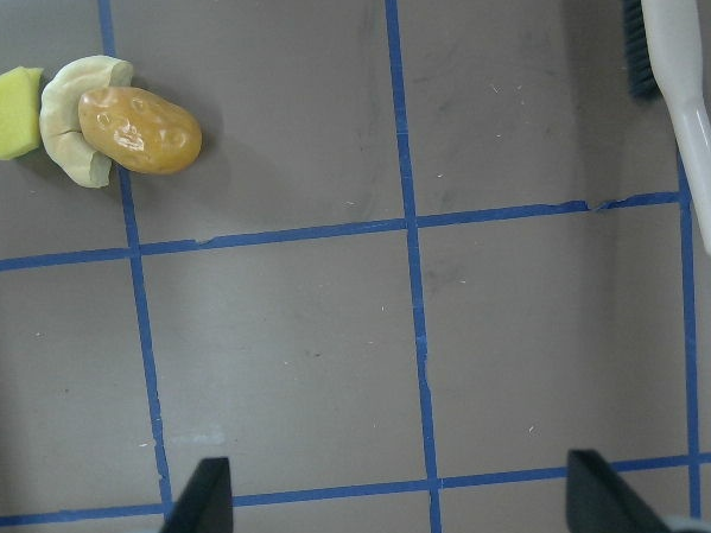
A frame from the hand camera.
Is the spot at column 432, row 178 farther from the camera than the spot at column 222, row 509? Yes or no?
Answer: Yes.
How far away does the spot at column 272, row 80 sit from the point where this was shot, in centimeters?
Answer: 46.8
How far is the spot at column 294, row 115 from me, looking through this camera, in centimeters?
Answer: 47.0
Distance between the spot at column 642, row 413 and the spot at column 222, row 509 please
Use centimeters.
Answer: 46.4
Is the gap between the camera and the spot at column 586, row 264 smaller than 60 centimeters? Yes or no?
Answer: Yes.
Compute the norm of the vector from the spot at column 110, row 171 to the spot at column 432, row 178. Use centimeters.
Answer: 27.9
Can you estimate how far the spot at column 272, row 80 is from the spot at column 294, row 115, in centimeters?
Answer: 3.5
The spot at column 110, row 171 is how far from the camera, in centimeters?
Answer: 47.8
